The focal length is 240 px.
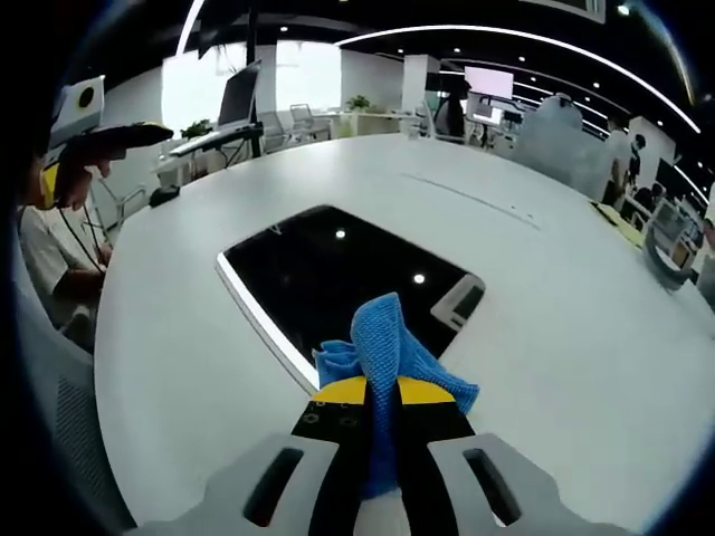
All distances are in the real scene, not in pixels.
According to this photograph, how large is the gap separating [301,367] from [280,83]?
528.6 cm

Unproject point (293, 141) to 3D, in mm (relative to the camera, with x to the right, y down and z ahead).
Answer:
(-1288, -2189, 3293)

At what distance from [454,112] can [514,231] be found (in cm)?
207.6

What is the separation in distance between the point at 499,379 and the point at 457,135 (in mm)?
2269

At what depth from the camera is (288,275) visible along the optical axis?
0.653 ft

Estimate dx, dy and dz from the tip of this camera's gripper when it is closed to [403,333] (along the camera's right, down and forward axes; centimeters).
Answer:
(0.7, -2.2, 0.0)

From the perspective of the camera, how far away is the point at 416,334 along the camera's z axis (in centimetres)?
15.7

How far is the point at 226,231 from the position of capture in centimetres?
26.8

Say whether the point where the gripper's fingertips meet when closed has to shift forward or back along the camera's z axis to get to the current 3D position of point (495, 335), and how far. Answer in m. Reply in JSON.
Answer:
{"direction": "forward", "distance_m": 0.031}

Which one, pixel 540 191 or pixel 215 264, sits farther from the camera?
pixel 540 191

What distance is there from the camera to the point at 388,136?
88.2 cm

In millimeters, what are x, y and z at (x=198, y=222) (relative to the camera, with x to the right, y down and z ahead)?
(-273, -81, 292)

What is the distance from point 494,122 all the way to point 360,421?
3164 millimetres

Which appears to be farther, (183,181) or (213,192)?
(183,181)

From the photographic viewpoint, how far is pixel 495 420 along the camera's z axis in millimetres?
109

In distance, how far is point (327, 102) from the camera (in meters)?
4.129

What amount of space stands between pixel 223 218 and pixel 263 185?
0.133 meters

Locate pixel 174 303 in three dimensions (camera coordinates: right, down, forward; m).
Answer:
(-0.193, 0.029, 0.170)

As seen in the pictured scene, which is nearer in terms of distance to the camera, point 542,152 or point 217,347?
point 217,347

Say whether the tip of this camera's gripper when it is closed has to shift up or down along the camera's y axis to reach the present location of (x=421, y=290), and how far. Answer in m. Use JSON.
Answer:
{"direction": "up", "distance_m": 0.041}

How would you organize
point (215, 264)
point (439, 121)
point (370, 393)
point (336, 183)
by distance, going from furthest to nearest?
point (439, 121) → point (336, 183) → point (215, 264) → point (370, 393)

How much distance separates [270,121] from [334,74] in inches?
118.99

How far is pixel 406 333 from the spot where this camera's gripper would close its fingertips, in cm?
2.3

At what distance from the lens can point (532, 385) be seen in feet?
0.404

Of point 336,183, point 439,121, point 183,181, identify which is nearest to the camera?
point 336,183

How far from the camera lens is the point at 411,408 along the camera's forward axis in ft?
0.250

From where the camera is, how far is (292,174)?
17.44 inches
